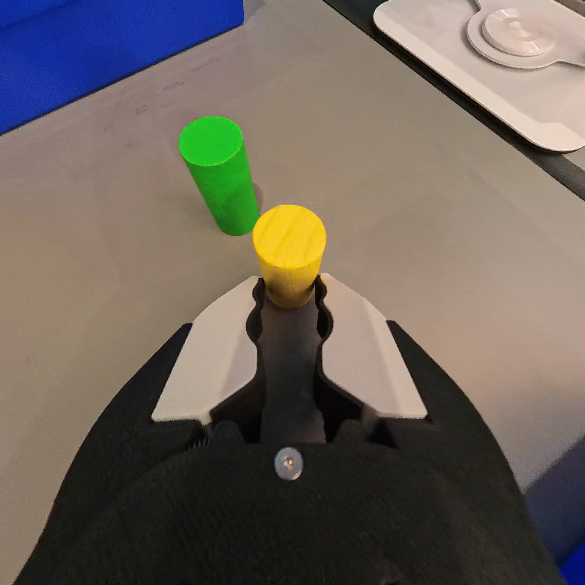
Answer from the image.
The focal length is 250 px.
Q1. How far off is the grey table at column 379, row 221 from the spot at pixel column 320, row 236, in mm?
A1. 91 mm

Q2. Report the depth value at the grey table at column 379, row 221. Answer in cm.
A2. 17.1 cm

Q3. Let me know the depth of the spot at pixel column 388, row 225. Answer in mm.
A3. 171 mm

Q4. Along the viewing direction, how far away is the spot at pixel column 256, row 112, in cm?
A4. 20.5 cm

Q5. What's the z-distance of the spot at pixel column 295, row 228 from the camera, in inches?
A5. 4.0 in

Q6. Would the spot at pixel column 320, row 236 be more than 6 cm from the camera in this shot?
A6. Yep

